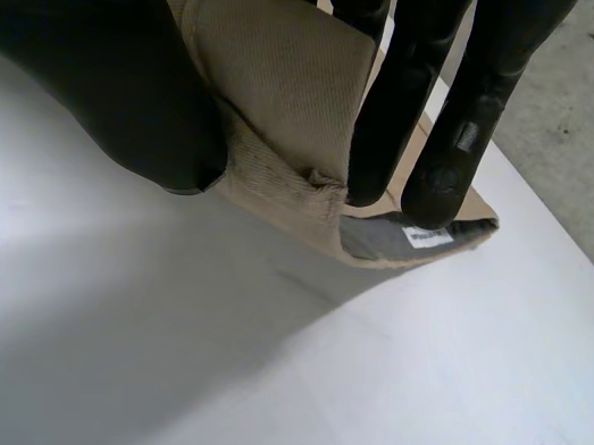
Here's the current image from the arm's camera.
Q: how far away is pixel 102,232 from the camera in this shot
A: Approximately 0.184 meters.
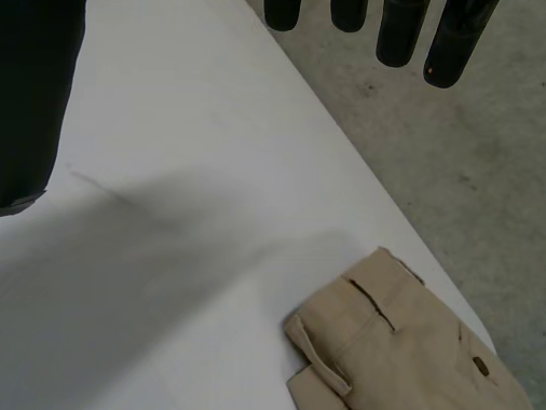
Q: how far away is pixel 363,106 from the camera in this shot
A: Approximately 0.680 meters.
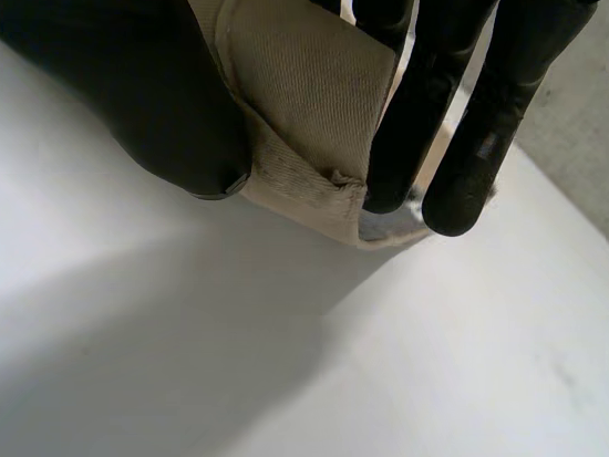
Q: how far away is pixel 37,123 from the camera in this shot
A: Approximately 0.198 meters.
